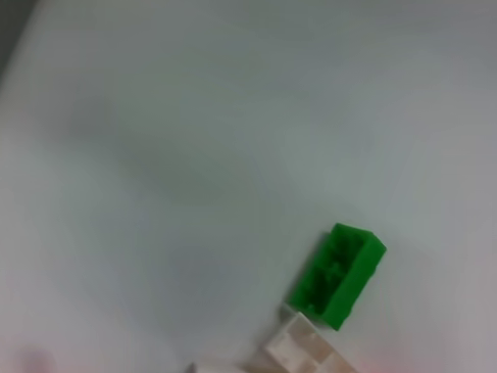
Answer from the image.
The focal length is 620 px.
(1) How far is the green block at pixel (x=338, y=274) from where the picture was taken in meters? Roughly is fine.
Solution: Maybe 0.19 metres.
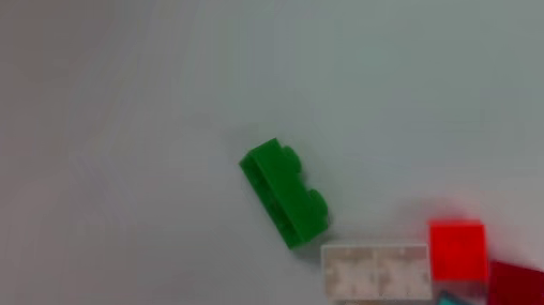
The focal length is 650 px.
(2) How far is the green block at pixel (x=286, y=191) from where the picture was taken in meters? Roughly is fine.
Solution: Maybe 0.19 metres.
